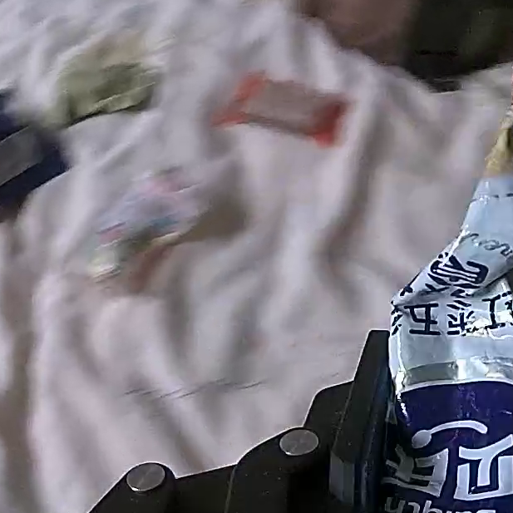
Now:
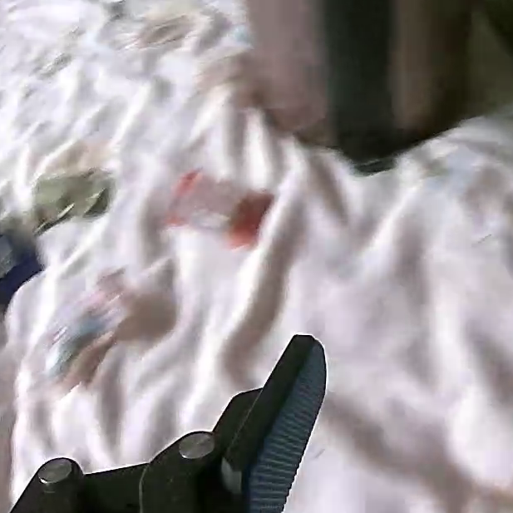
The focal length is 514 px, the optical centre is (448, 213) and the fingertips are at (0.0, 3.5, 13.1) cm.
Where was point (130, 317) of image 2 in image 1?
[198, 214]
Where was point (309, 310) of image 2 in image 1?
[400, 210]
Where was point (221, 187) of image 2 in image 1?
[294, 88]
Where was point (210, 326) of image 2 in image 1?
[293, 225]
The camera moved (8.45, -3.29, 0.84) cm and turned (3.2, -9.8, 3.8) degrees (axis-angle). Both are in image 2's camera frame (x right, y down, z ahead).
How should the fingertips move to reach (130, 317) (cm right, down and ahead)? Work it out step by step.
In image 1: (198, 214)
Lens distortion: too large to triangulate
Estimated depth ≈ 21.6 cm
Right of the camera ≈ -15.8 cm
Down from the camera ≈ 5.1 cm
From the fingertips = (right, down, depth) - fingertips = (-15.8, 5.1, 21.6) - (0.0, 3.5, 13.1) = (-15.8, 1.6, 8.5) cm
Would the fingertips close on that exact spot? no
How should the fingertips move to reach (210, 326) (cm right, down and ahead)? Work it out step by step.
In image 1: (293, 225)
Lens distortion: too large to triangulate
Estimated depth ≈ 22.3 cm
Right of the camera ≈ -11.4 cm
Down from the camera ≈ 5.4 cm
From the fingertips = (right, down, depth) - fingertips = (-11.4, 5.4, 22.3) - (0.0, 3.5, 13.1) = (-11.4, 1.9, 9.2) cm
Would the fingertips close on that exact spot? no
